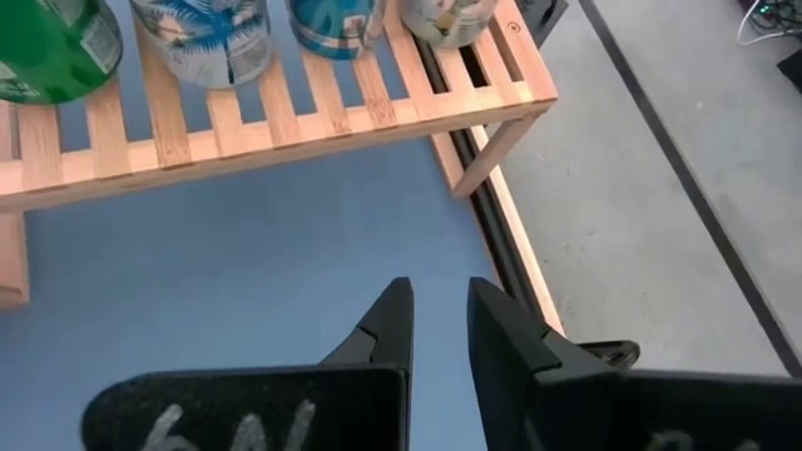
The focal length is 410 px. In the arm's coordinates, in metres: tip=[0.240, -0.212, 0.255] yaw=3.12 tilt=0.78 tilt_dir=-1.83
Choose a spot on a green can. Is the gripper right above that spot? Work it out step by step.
Green can: pixel (59, 33)
Spot straight below the gripper: (350, 363)
Error right in the image ≈ -0.143 m
Error up in the image ≈ 0.107 m
Image right, in the arm's axes = (cos(yaw), sin(yaw)) = (cos(3.12), sin(3.12)) = (-1.000, 0.022)
Image up, in the arm's axes = (-sin(yaw), cos(yaw)) = (-0.022, -1.000)
Move = error right * image right + error up * image up = -0.143 * (-1.000, 0.022) + 0.107 * (-0.022, -1.000) = (0.141, -0.110) m
New position = tip + move = (0.240, -0.212) + (0.141, -0.110) = (0.381, -0.322) m
Length of the move = sqrt(0.141^2 + (-0.110)^2) = 0.179 m
Lined up (within 0.02 m)? 0.179 >= 0.02, so no
